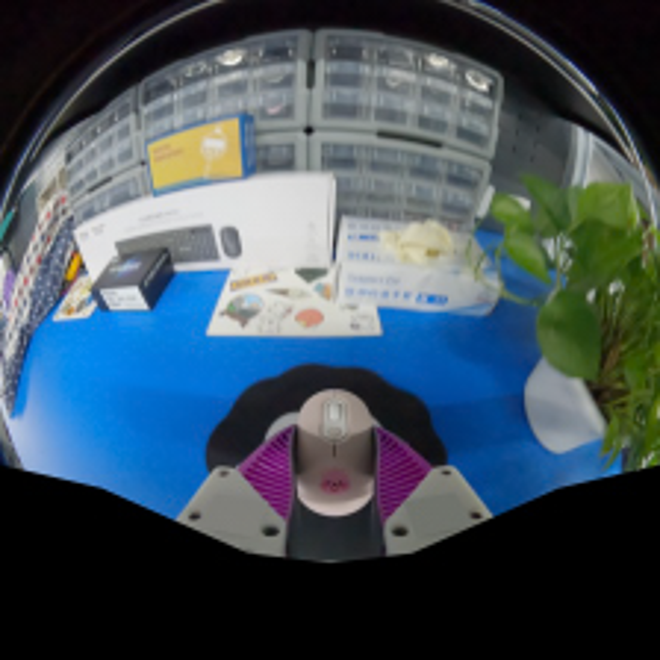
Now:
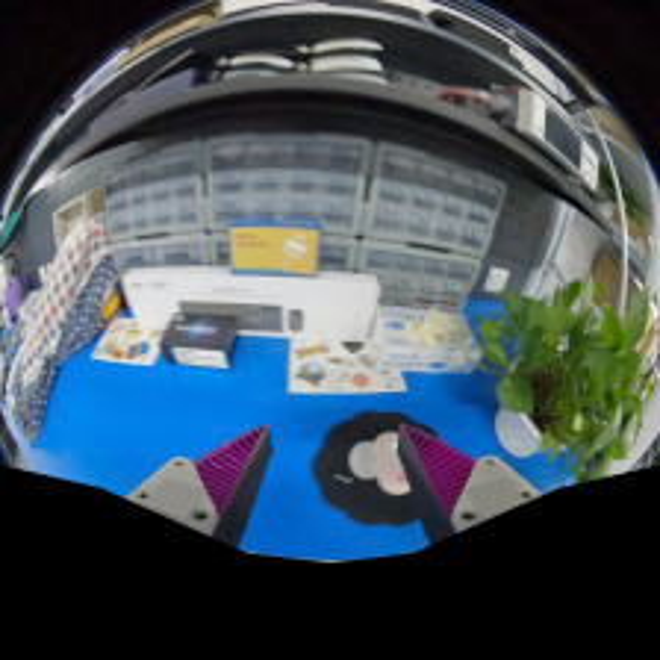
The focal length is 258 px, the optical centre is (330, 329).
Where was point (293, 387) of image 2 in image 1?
[213, 328]
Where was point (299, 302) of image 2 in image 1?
[228, 214]
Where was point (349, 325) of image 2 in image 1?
[302, 243]
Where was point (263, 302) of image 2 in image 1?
[190, 223]
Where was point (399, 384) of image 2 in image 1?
[371, 325]
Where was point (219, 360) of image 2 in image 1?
[139, 300]
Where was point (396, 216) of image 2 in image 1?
[355, 99]
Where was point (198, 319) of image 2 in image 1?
[130, 258]
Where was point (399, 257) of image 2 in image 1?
[368, 151]
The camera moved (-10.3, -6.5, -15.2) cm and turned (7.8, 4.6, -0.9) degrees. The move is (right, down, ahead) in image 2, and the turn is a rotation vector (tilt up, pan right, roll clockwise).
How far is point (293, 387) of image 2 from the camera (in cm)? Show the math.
Match in image 1: (213, 328)
Lens distortion: too large to triangulate
Estimated depth ≈ 43.5 cm
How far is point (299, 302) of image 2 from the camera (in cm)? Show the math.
Match in image 1: (228, 214)
Lens distortion: too large to triangulate
Estimated depth ≈ 46.9 cm
